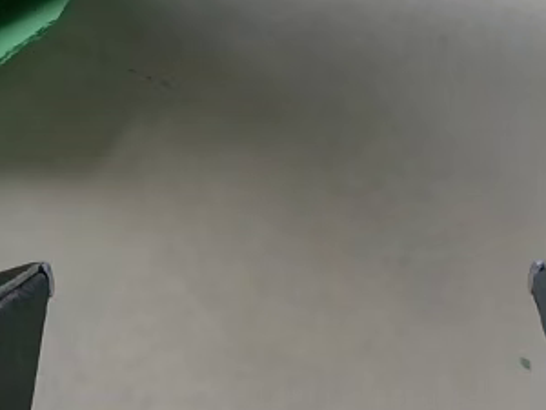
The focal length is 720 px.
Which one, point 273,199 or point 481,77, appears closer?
point 273,199

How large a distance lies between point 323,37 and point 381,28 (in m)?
0.023

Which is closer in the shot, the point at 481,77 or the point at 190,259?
the point at 190,259

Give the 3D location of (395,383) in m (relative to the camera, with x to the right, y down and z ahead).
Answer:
(0.026, 0.038, 0.154)

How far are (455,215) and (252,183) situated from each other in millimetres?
55

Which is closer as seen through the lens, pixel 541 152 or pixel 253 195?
pixel 253 195

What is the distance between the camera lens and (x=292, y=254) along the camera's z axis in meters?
0.162

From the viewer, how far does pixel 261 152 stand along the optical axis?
176 millimetres

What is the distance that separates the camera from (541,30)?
254mm

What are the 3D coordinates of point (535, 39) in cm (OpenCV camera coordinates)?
(8.8, -5.6, 24.8)

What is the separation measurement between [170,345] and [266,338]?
2.1 centimetres

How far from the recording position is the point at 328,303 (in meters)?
0.159

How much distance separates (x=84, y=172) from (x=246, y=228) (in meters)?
0.038

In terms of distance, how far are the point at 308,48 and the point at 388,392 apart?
0.100m

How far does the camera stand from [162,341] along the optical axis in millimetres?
142

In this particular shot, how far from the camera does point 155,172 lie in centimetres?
16.3

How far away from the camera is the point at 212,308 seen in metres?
0.149

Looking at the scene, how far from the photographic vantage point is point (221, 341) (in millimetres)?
146

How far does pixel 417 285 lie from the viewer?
170 millimetres

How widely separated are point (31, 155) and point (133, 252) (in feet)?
0.102

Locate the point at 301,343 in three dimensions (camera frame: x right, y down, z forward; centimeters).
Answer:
(0.6, 3.0, 15.2)
